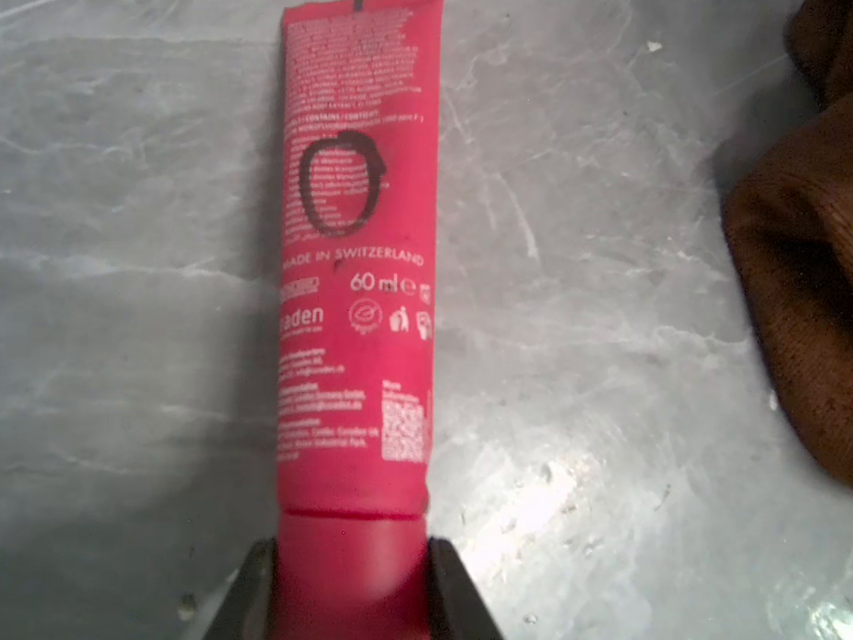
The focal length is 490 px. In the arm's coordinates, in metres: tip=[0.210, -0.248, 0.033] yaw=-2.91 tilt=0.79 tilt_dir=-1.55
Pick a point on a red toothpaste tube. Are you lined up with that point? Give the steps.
Red toothpaste tube: at (365, 44)
Where the gripper would land if lowered vertically: (364, 562)
Offset right in the image ≈ 0.000 m
Offset up in the image ≈ 0.107 m
Image right, in the arm's axes = (cos(yaw), sin(yaw)) = (cos(-2.91), sin(-2.91)) = (-0.973, -0.230)
Image up, in the arm's axes = (-sin(yaw), cos(yaw)) = (0.230, -0.973)
Move = offset right × image right + offset up × image up = 0.000 × (-0.973, -0.230) + 0.107 × (0.230, -0.973) = (0.025, -0.104) m
New position = tip + move = (0.210, -0.248) + (0.025, -0.104) = (0.235, -0.352) m
Length of the move = √(0.025² + (-0.104)²) = 0.107 m
Lined up (within 0.02 m)? 0.107 ≥ 0.02, so no
